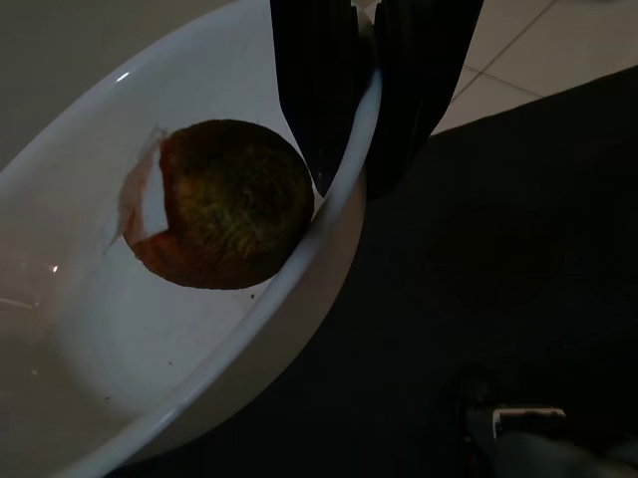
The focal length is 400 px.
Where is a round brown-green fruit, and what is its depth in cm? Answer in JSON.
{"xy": [237, 186], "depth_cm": 7.1}
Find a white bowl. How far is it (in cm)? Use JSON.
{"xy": [123, 360], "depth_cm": 14.1}
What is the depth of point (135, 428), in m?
0.061
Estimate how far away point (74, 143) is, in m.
0.171
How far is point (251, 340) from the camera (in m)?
0.063
